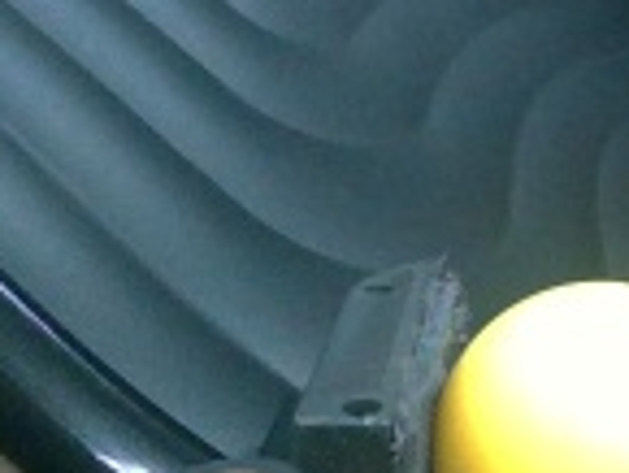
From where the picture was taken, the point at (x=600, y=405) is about 3 in away.
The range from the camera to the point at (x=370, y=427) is 3 in.
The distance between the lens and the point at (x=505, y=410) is 3 in.
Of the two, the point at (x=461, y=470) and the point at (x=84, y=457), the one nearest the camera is the point at (x=461, y=470).
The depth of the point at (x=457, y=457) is 3 in.
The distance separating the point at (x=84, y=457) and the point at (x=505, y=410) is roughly 2 in.
